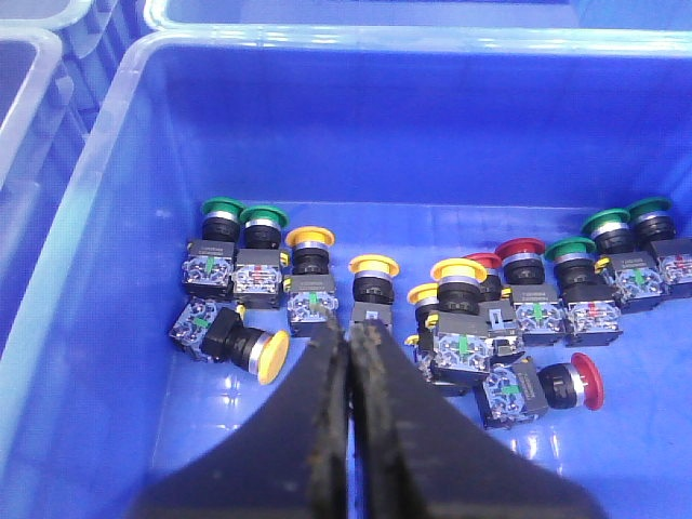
Which is at a greater distance from the camera, the spot at 652,300 or the spot at 212,43?
spot at 652,300
The spot at 10,152 and the spot at 543,361: how much farther off is the second one, in millimeters? Number only.
104
i need the depth for the spot at 500,250
Report lengths in millimeters. Number only.
414
